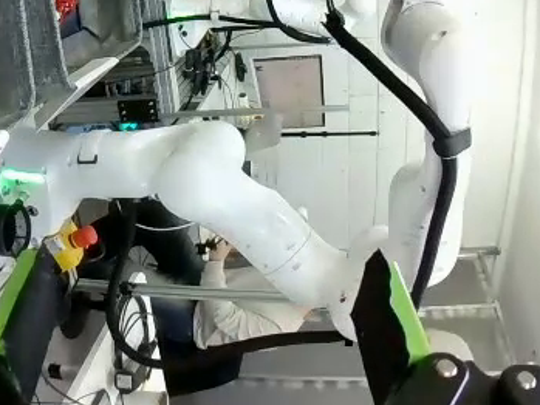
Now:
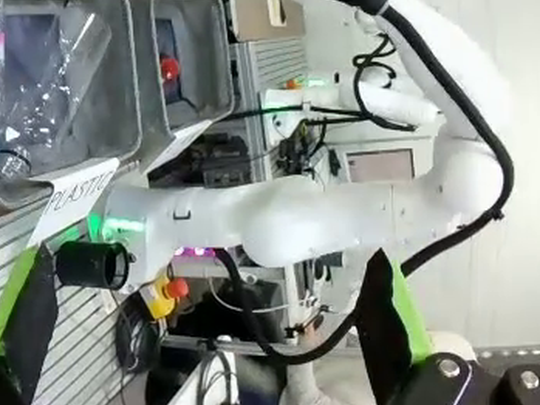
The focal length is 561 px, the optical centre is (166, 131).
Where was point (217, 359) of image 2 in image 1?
[133, 301]
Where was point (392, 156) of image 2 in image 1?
[300, 62]
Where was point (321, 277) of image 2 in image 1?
hidden
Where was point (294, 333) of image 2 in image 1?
[206, 249]
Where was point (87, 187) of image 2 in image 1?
out of view
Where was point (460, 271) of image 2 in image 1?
[368, 174]
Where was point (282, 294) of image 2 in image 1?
hidden
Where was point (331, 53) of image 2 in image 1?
out of view
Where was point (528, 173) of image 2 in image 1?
hidden
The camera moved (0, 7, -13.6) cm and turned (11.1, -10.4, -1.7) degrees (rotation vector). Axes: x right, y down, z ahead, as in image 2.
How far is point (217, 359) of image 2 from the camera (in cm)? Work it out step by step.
Same point in image 1: (133, 301)
Lens distortion: too large to triangulate
Depth by eye ~ 124.7 cm
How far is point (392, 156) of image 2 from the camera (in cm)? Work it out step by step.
Same point in image 1: (300, 62)
Lens distortion: too large to triangulate
Depth by eye ~ 266.9 cm
